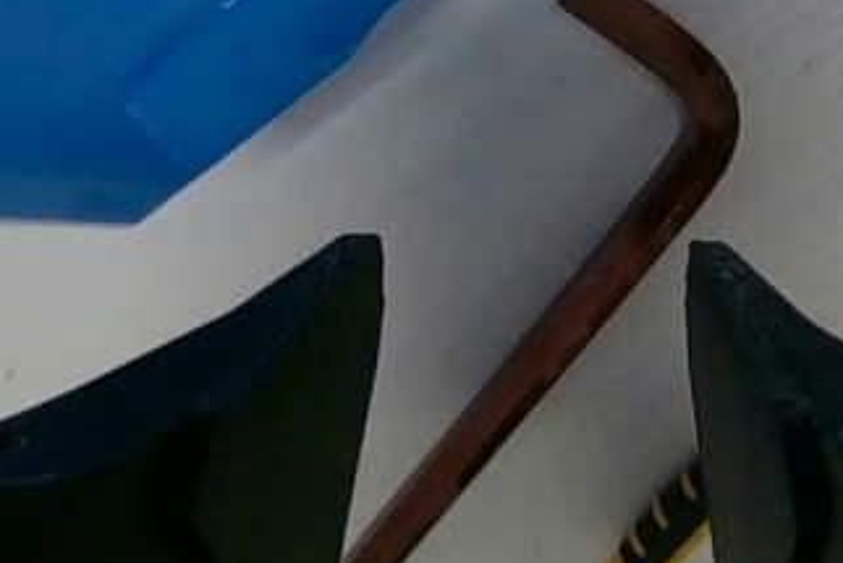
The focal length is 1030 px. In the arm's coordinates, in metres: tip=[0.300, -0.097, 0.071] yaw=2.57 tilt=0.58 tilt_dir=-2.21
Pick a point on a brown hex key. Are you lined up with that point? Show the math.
Brown hex key: at (658, 216)
Where the gripper would land: (529, 146)
Offset right in the image: about 0.025 m
Offset up in the image: about -0.015 m
Image right, in the arm's axes = (cos(yaw), sin(yaw)) = (cos(2.57), sin(2.57)) = (-0.841, 0.541)
Image up, in the arm's axes = (-sin(yaw), cos(yaw)) = (-0.541, -0.841)
Move = offset right * image right + offset up * image up = 0.025 * (-0.841, 0.541) + (-0.015) * (-0.541, -0.841) = (-0.013, 0.026) m
Target = tip + move = (0.300, -0.097) + (-0.013, 0.026) = (0.287, -0.071) m
Distance to move = sqrt((-0.013)^2 + 0.026^2) = 0.029 m
Lined up (within 0.02 m)? 0.029 >= 0.02, so no
